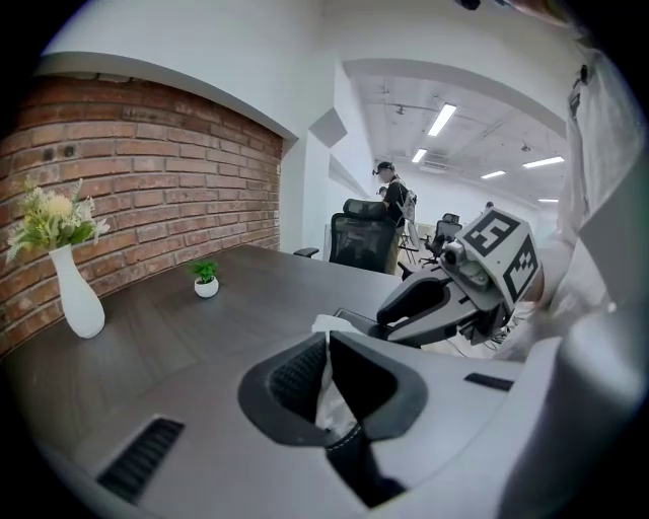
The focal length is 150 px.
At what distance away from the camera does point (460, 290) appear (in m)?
0.13

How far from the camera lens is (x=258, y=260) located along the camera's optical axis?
0.61 m

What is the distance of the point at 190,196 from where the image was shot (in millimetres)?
466

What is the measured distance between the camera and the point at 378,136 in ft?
11.67

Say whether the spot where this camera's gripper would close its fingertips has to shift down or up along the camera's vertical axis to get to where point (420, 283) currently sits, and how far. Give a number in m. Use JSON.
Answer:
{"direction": "up", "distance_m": 0.023}

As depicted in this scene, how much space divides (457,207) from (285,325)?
6.59 meters

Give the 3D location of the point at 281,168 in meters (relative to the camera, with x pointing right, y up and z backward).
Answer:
(-0.296, 0.630, -0.936)

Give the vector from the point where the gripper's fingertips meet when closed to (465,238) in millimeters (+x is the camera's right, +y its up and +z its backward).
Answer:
(166, 80, -38)

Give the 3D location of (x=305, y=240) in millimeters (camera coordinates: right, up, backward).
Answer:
(-138, 145, -1106)

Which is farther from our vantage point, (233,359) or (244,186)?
(244,186)

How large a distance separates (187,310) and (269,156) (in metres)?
0.93

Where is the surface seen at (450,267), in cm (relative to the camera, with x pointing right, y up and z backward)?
(15.7, -0.8, -16.0)

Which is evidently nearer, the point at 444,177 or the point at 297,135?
the point at 297,135

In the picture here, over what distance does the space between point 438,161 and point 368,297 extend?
630.6cm

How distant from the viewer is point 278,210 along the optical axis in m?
1.04

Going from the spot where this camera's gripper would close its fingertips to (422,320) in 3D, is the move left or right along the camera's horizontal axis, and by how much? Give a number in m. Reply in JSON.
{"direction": "right", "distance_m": 0.094}

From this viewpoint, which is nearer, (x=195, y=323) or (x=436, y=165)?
(x=195, y=323)

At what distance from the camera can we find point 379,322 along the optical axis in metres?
0.19

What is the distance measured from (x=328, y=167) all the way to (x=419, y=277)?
1.31 meters

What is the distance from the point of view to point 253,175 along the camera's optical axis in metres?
0.75

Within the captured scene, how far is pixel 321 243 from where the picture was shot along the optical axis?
4.577ft

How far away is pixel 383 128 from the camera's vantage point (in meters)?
3.08

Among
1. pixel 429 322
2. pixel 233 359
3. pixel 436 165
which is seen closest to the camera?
pixel 429 322

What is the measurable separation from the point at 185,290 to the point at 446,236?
3.39 meters

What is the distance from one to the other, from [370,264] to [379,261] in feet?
0.24

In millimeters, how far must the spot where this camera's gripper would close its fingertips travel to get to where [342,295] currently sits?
327

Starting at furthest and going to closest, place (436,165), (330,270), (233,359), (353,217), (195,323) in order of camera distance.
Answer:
(436,165) > (353,217) > (330,270) > (195,323) > (233,359)
